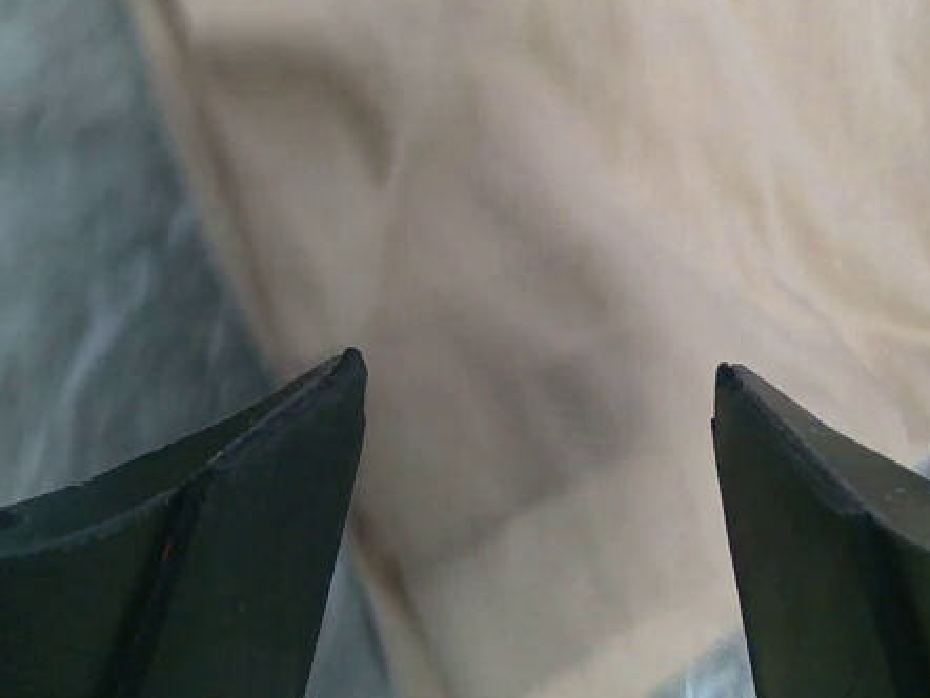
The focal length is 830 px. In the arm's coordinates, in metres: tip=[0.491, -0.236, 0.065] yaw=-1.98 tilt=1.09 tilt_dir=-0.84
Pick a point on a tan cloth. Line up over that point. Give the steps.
Tan cloth: at (569, 106)
Going straight down, the gripper lands at: (453, 370)
Offset right in the picture ~ 0.023 m
Offset up in the picture ~ 0.058 m
Picture right, in the arm's axes = (cos(yaw), sin(yaw)) = (cos(-1.98), sin(-1.98)) = (-0.398, -0.917)
Picture up, in the arm's axes = (-sin(yaw), cos(yaw)) = (0.917, -0.398)
Move = offset right * picture right + offset up * picture up = 0.023 * (-0.398, -0.917) + 0.058 * (0.917, -0.398) = (0.044, -0.044) m
Goal = tip + move = (0.491, -0.236) + (0.044, -0.044) = (0.535, -0.280) m
Length of the move = sqrt(0.044**2 + (-0.044)**2) = 0.062 m
Lined up before moving (within 0.02 m)? 0.062 >= 0.02, so no
